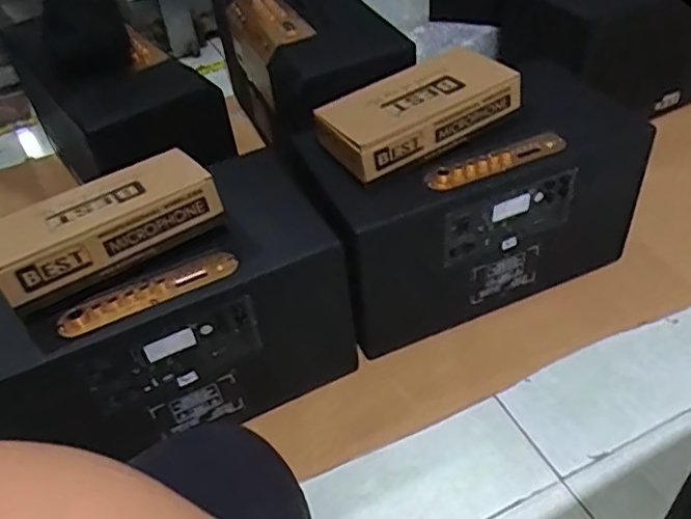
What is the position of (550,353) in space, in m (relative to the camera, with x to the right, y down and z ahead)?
(0.342, 0.157, 1.081)

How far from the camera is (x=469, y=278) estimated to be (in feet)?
3.39

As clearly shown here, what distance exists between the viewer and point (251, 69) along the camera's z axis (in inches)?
61.52

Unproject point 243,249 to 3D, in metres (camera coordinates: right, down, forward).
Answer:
(-0.135, -0.013, 0.857)

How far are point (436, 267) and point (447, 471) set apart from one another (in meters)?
0.30

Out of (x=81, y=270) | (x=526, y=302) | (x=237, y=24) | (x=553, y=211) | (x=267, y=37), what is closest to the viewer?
(x=81, y=270)

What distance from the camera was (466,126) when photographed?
95.7 cm

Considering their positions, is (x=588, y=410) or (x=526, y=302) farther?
(x=526, y=302)

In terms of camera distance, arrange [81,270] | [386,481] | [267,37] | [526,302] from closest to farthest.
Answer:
1. [81,270]
2. [386,481]
3. [526,302]
4. [267,37]

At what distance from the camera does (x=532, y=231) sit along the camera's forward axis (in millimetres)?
1029

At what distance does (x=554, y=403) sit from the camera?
99.4cm

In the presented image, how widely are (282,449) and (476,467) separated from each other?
10.93 inches

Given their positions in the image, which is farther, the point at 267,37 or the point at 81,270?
the point at 267,37

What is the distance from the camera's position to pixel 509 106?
3.239 ft

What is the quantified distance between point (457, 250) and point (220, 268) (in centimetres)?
35.9

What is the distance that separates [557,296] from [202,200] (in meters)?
0.66

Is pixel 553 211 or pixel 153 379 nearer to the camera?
pixel 153 379

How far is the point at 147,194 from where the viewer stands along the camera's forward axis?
0.83 metres

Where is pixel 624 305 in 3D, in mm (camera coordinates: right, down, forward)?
(483, 80, 1123)

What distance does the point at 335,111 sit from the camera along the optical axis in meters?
0.97

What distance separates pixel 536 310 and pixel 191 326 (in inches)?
24.04

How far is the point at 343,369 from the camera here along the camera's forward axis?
102.5 cm

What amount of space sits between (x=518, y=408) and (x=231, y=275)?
480 millimetres
